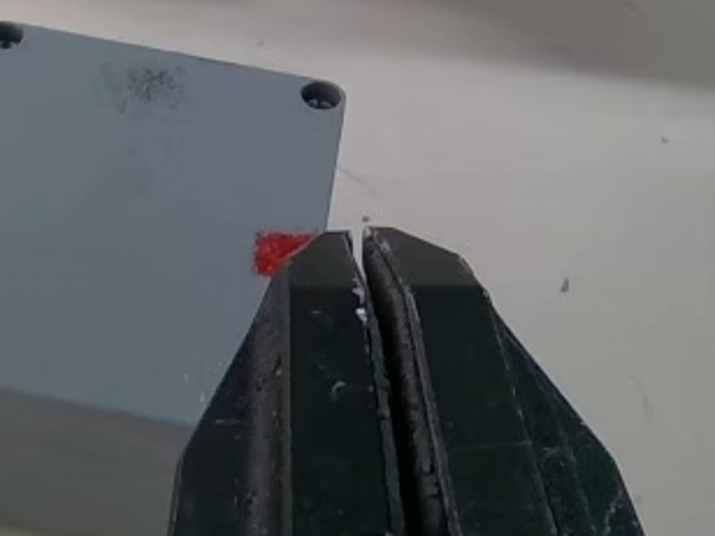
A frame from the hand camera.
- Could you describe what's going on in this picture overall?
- A dark, scuffed two-fingered gripper reaches in from the bottom of the view, with its fingers almost closed. Beside it, a flat grey panel or box with recessed corner holes and a coloured mark near its edge lies on a pale surface. The pale surface has a few small specks on it, and there is shadow along the top right and bottom left.
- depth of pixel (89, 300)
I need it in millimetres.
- 133 millimetres.
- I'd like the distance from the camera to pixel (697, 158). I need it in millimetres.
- 265 millimetres.
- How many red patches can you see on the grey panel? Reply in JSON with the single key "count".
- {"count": 1}
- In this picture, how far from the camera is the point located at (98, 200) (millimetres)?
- 144 millimetres.
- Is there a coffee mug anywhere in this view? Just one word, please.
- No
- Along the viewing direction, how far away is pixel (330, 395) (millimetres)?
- 67 millimetres.
